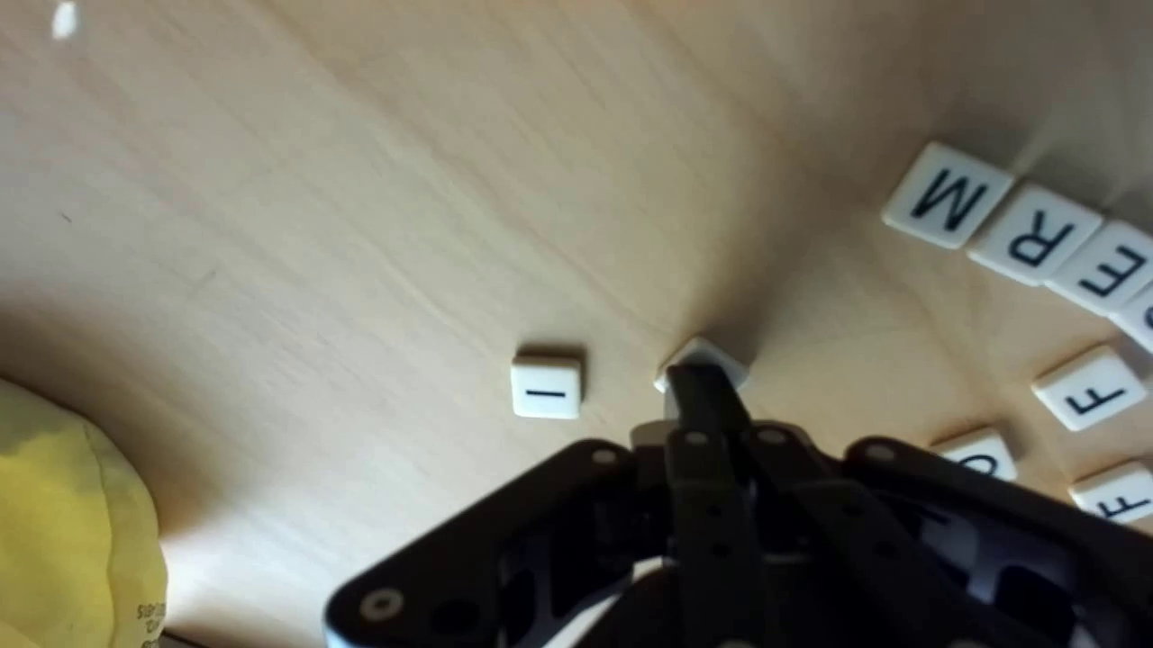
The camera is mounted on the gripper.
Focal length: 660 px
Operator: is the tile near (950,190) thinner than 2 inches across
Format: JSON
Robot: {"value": true}
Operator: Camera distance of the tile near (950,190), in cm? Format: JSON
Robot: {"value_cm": 13.6}
